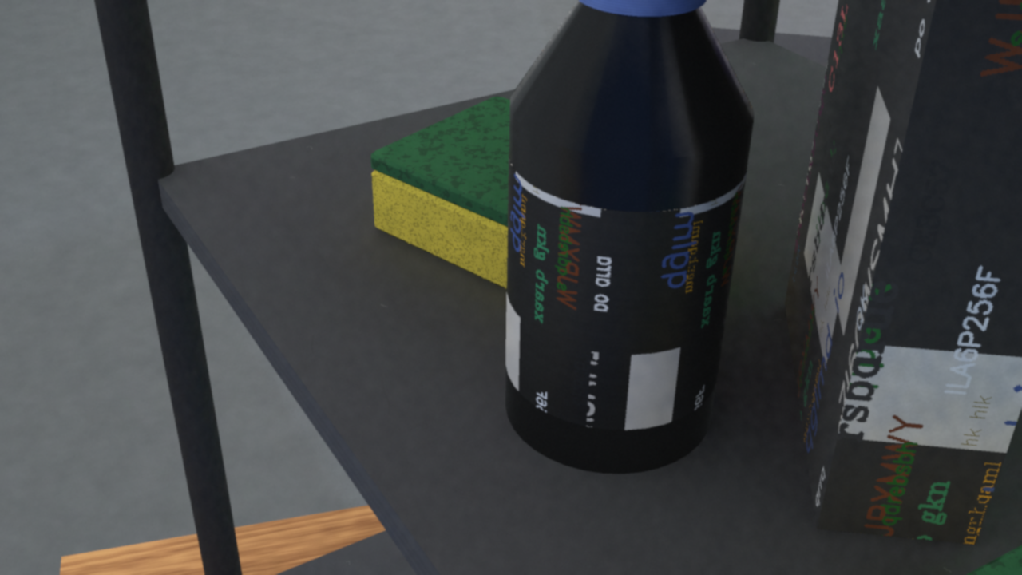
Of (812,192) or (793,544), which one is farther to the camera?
(812,192)

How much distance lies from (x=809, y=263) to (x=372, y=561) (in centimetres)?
34.1

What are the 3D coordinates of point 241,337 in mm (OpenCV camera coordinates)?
(-477, 88, 1972)

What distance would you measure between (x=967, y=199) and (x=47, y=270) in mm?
2164

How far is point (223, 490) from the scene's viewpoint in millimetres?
517

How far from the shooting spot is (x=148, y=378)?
1870 mm

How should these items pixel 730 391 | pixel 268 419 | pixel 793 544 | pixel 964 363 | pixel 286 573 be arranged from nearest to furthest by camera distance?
pixel 964 363
pixel 793 544
pixel 730 391
pixel 286 573
pixel 268 419

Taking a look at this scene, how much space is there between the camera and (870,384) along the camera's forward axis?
0.816 feet

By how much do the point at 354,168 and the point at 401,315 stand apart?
0.105 m

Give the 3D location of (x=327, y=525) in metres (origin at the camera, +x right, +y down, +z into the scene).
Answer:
(-0.102, 0.132, 0.618)

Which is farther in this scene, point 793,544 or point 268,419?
point 268,419

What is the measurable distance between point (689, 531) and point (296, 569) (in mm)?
349

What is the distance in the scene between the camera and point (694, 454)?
0.976 ft

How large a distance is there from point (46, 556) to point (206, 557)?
113.8 cm

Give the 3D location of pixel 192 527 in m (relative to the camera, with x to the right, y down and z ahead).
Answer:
(-0.453, 0.341, 1.582)

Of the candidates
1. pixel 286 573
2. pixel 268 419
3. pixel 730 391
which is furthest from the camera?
pixel 268 419

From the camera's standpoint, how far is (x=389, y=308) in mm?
354

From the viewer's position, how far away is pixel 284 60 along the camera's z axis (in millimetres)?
3076

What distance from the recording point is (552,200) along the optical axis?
25.5cm

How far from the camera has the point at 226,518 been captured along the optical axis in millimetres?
526

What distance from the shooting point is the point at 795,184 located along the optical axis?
430 mm
